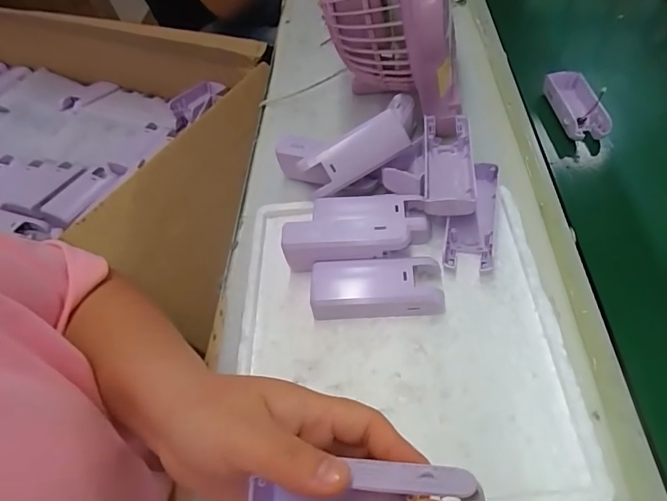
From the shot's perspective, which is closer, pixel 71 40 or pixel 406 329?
pixel 406 329

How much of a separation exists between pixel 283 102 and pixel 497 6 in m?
1.505

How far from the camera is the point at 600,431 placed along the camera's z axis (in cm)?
29.1

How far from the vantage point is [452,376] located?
0.317 m

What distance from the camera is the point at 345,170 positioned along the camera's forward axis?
1.310 ft

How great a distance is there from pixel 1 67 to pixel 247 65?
1.589 ft

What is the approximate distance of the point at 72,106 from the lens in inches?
30.38

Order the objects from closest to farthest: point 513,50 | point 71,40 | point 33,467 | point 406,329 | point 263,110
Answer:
1. point 33,467
2. point 406,329
3. point 263,110
4. point 71,40
5. point 513,50

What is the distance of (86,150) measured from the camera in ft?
2.288

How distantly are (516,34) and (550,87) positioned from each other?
1.412 m

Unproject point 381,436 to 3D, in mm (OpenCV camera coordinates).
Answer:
(26, 97, 221)

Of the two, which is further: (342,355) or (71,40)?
(71,40)

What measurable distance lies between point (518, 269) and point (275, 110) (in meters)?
0.359

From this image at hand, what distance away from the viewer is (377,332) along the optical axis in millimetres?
344

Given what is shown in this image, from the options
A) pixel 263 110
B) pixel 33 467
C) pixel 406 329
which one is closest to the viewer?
pixel 33 467

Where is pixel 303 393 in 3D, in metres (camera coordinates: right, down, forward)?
(-0.015, 0.076, 0.229)

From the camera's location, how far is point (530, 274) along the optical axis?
13.85 inches

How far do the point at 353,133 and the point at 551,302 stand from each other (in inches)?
9.04

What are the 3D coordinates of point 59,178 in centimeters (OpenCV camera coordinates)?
(-39.7, -10.5, 66.2)

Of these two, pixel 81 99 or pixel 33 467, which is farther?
pixel 81 99

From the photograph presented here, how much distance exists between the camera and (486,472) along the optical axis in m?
0.283

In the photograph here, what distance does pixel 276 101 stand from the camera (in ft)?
1.806

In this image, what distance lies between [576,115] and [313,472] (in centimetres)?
49.8
